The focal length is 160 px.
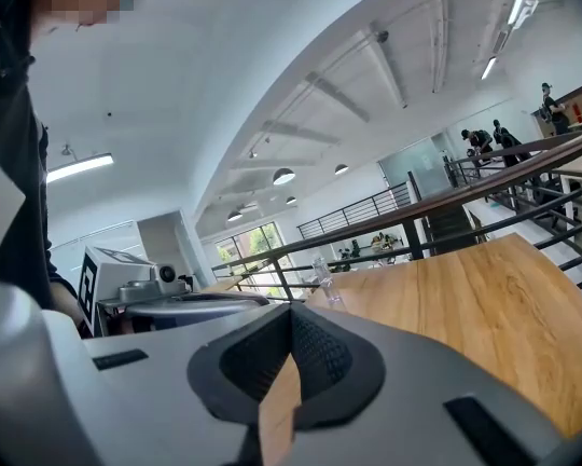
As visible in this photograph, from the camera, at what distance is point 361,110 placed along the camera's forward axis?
355.1 cm

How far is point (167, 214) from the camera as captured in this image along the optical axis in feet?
9.133

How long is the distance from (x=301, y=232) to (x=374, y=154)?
3.971 m

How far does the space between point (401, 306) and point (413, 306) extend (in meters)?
0.039

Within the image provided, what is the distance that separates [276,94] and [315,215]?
5.642 meters

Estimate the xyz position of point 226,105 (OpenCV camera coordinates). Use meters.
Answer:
(-0.659, -1.291, 1.320)

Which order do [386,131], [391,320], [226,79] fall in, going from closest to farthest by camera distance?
1. [391,320]
2. [226,79]
3. [386,131]

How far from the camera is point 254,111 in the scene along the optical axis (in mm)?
1115

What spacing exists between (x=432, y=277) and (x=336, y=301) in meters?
0.391

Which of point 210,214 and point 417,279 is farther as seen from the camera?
point 210,214

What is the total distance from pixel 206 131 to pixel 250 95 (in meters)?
1.039

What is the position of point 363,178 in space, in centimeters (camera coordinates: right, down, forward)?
(257.1, -190.8, 526.1)

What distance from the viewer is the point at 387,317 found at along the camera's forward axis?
0.434 m

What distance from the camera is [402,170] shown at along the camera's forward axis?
4.617m

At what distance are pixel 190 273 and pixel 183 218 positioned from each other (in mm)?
1359

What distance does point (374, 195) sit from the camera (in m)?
5.180

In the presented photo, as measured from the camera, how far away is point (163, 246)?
121.59 inches

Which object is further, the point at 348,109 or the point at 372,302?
the point at 348,109

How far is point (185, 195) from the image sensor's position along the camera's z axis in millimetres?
2936

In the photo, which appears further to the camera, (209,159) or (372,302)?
(209,159)

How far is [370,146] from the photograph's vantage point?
4628mm

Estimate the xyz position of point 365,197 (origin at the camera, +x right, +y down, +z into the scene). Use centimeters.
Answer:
(268.2, -123.9, 541.9)

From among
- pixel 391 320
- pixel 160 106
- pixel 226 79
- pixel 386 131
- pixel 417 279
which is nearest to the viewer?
pixel 391 320
